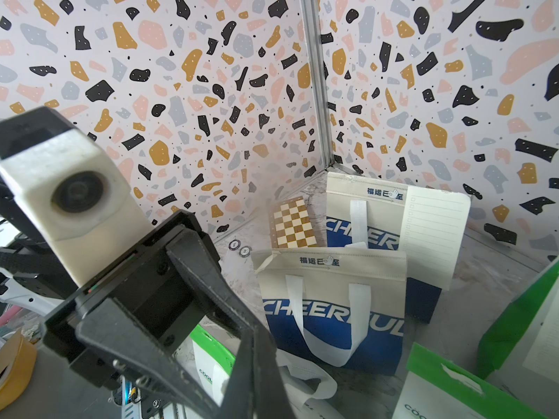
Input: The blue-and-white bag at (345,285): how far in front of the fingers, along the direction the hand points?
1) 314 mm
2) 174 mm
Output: 2
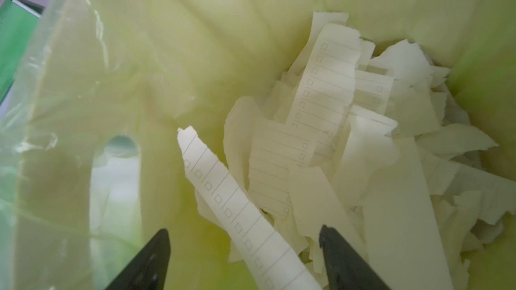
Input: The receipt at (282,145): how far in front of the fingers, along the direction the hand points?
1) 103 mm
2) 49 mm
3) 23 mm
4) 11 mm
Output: 1
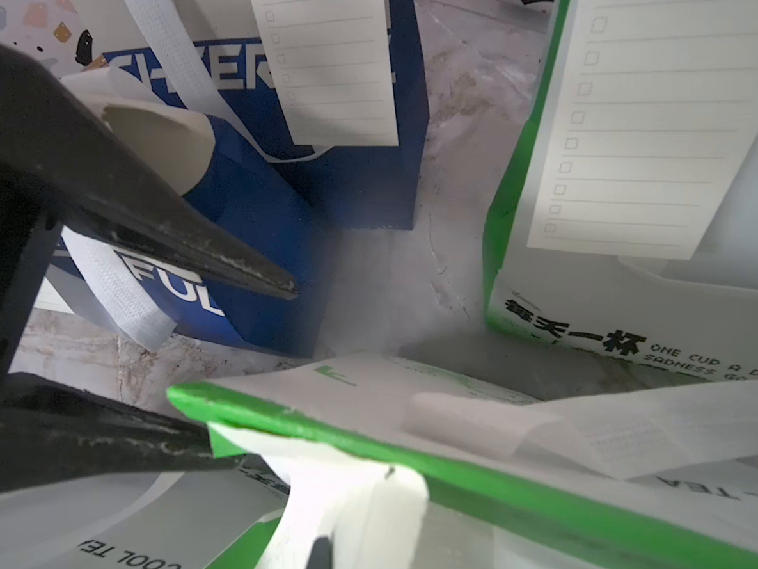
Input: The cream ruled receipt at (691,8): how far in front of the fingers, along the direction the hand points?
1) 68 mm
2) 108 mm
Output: 2
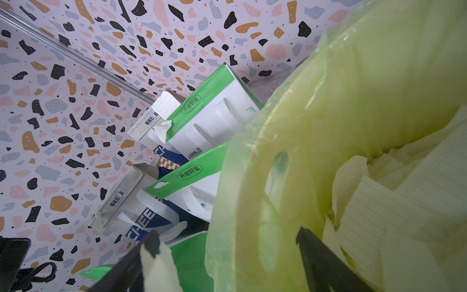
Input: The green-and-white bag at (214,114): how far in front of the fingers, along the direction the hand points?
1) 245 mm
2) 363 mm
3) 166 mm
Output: 1
